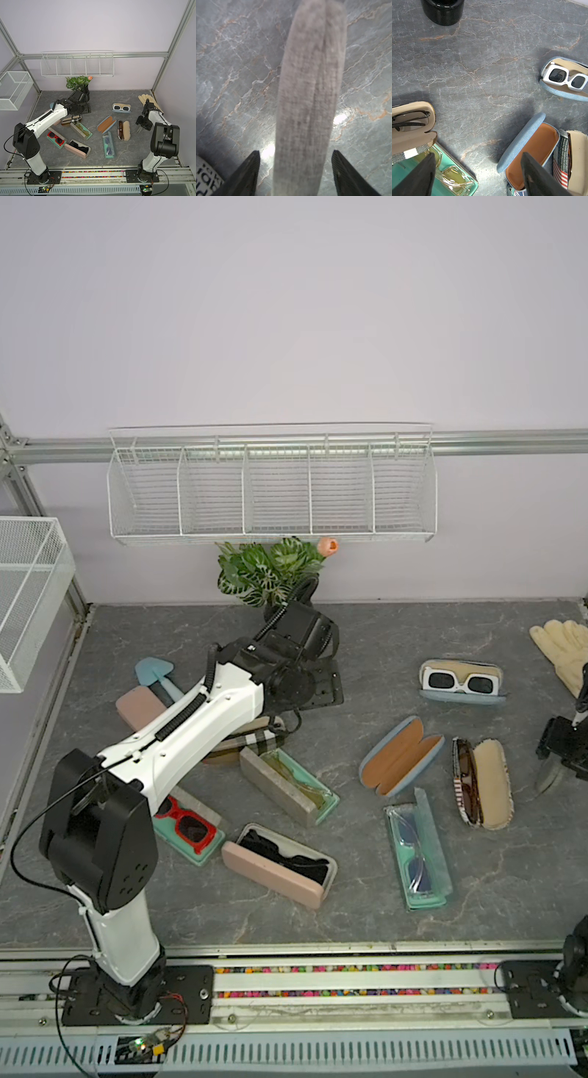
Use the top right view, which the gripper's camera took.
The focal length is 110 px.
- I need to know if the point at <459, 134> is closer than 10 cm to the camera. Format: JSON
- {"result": false}
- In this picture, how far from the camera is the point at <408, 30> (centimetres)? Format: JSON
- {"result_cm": 21.1}
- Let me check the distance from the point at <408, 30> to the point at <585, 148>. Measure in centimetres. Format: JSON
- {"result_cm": 50.3}
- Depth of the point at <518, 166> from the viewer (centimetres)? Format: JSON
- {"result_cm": 26.7}
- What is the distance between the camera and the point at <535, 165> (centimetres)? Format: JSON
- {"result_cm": 8.3}
